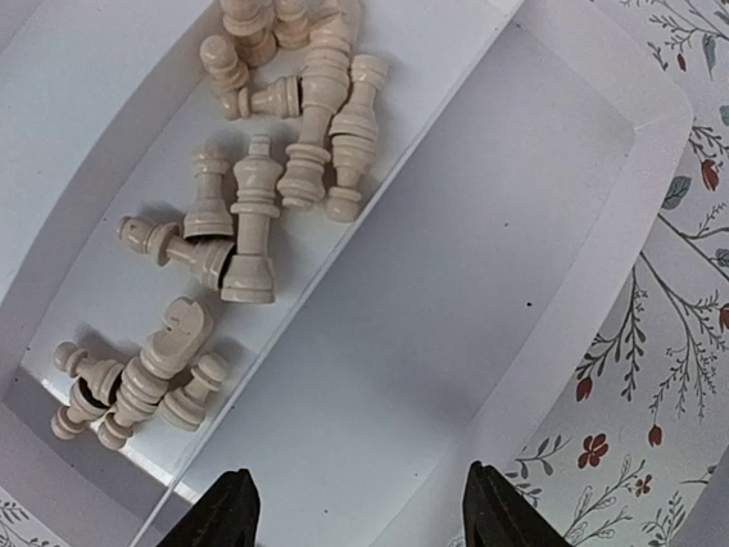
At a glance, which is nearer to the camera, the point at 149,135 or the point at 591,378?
the point at 149,135

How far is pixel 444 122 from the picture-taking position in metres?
0.156

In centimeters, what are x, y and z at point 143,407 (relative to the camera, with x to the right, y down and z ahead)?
(-7.3, 4.5, 12.8)

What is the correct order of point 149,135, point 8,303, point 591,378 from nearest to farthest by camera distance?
point 8,303 → point 149,135 → point 591,378

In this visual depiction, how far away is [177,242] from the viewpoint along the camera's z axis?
0.134 metres

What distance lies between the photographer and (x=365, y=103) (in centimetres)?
14.0

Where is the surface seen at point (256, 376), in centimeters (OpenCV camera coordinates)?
(-3.7, 3.6, 14.5)

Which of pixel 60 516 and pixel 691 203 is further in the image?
pixel 691 203

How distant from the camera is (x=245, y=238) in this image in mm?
134

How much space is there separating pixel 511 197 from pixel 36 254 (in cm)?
16.9

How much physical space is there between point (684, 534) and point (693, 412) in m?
0.081

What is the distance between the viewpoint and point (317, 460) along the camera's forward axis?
0.147 m

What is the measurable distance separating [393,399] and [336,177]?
0.079m

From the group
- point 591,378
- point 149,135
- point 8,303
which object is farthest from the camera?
point 591,378

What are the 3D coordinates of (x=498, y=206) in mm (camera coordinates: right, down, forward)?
(50, -25, 157)

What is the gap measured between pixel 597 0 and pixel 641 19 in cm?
2.9

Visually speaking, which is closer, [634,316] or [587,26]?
[587,26]

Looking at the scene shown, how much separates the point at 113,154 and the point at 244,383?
90 mm

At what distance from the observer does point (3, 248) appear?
134 millimetres

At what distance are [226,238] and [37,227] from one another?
8.1 cm

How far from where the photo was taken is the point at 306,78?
135 millimetres

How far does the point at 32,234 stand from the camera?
0.136 m

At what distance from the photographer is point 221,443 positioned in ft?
0.471
